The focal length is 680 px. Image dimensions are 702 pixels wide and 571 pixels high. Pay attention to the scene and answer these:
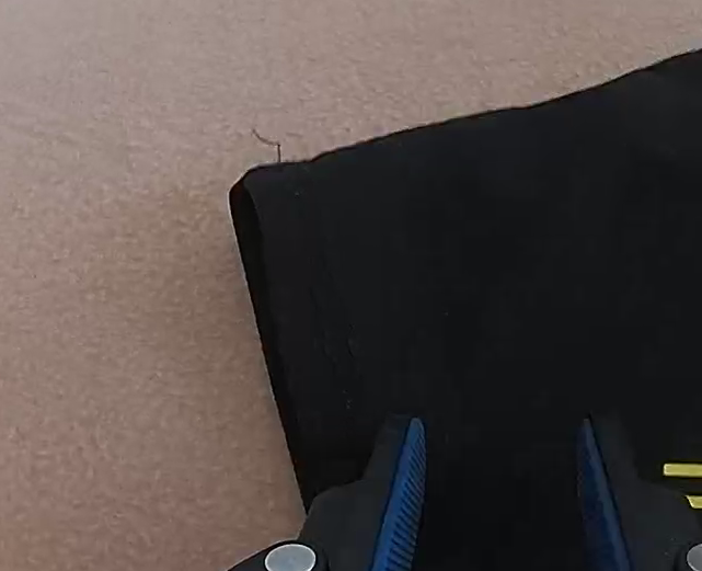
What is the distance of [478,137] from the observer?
0.159m

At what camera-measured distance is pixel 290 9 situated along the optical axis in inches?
8.65

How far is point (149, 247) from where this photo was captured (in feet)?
0.560

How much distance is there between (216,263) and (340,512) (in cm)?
8.9

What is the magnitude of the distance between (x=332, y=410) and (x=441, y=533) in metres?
0.032

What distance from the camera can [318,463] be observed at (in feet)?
0.426

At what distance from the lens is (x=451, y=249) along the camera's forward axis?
14.5 cm

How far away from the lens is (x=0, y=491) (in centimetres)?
13.9

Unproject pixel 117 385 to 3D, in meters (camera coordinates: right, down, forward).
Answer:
(-0.056, 0.023, 0.151)

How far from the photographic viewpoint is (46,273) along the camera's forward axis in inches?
6.66

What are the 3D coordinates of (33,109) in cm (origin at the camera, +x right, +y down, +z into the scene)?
(-11.0, -5.6, 20.5)

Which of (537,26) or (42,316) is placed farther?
(537,26)

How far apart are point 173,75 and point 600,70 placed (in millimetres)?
137

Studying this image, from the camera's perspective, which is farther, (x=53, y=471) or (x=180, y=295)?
(x=180, y=295)

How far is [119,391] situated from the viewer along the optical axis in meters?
0.150

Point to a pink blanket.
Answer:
(77, 58)

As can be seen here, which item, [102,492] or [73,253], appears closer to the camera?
[102,492]
